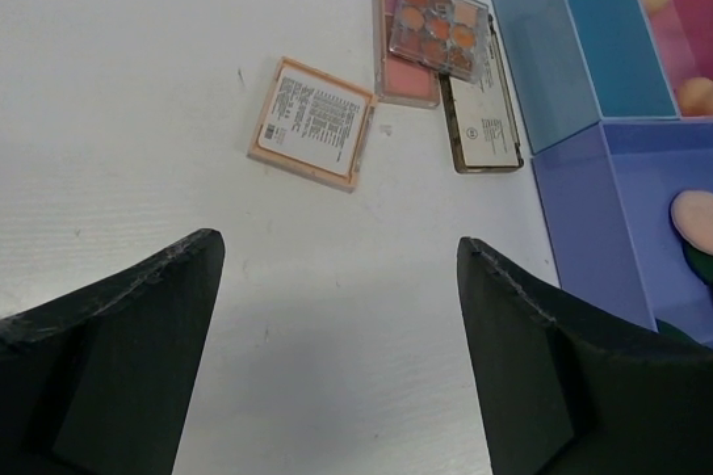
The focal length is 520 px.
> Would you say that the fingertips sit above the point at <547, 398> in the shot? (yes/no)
Yes
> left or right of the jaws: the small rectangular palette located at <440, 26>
Right
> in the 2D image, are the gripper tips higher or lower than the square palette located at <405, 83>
Lower
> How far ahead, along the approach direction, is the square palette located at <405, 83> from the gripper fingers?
About 8.1 in
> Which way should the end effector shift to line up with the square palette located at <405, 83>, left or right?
Right
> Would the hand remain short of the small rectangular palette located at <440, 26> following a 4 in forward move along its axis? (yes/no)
Yes
